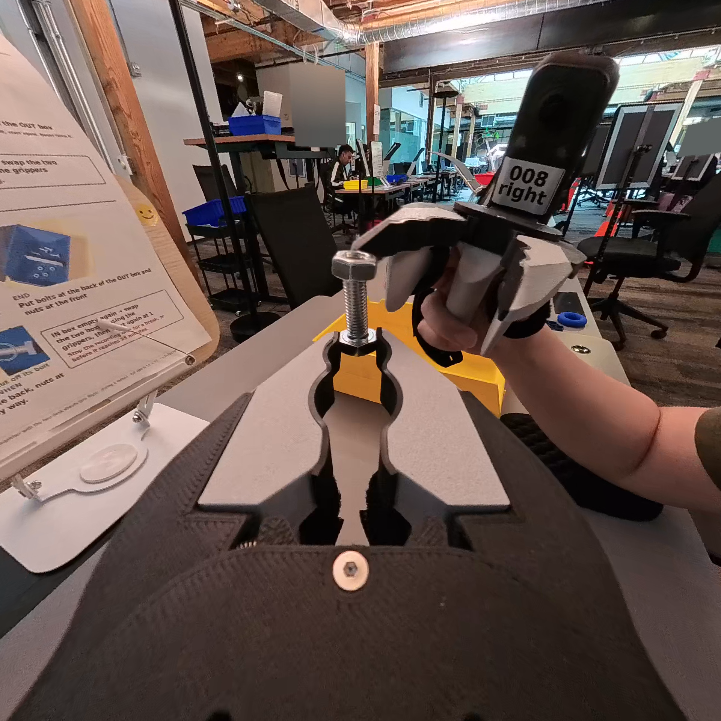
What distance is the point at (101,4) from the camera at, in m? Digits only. 1.920
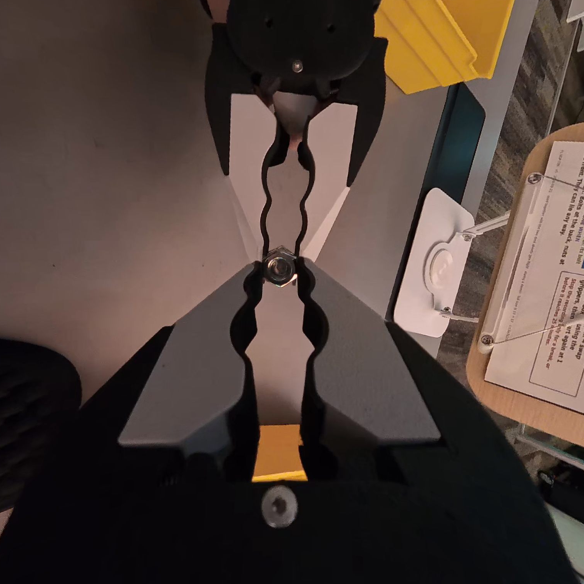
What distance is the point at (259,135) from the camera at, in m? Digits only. 0.163
